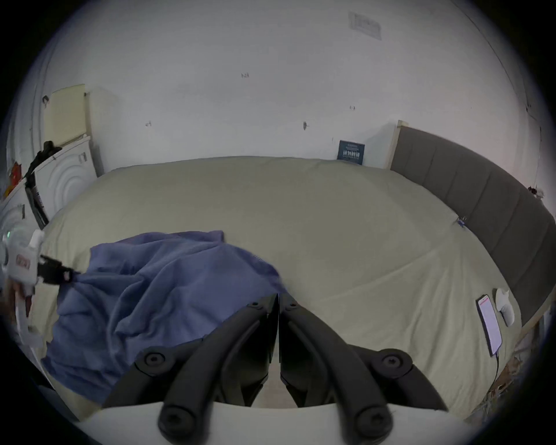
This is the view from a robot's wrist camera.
depth from camera for the surface at column 381, row 278
Tell me briefly.
Answer:
Roughly 23.1 cm from the viewpoint.
In this picture, how far from the camera is the surface at column 258, row 233? Tell me briefly.
Answer:
About 31.5 cm from the camera.
Under 39 cm from the camera, the surface at column 314, row 254?
Answer:
Yes
What's the straight distance from the surface at column 223, row 117 over to the surface at column 228, row 327? Tell me briefly.
Answer:
I get 94.2 cm.
How far is the surface at column 385, row 125 from me, looking through this camera? Tell me briefly.
Answer:
Estimated at 76.2 cm.
The surface at column 223, row 117 and the surface at column 232, row 216: which is further from the camera? Tell me briefly.
Answer:
The surface at column 223, row 117 is deeper.
Judging from the image, how far is the surface at column 258, row 233 from the surface at column 385, row 125? Tell me briefly.
Answer:
roughly 104.4 cm
Could you tell me how far apart the surface at column 232, row 216 and the surface at column 381, row 278 really are? Tell me briefly.
Answer:
Somewhere around 32.0 cm.
